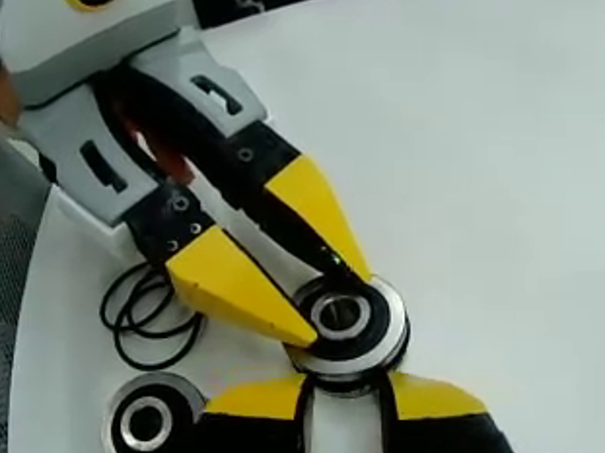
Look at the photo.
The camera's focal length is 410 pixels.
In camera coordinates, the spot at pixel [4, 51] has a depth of 93 millimetres.
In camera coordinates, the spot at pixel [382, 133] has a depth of 236 millimetres.
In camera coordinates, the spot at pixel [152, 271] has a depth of 190 millimetres.
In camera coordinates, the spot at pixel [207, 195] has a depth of 228 millimetres.
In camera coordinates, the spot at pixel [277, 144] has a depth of 140 millimetres.
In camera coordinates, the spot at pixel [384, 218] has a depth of 184 millimetres.
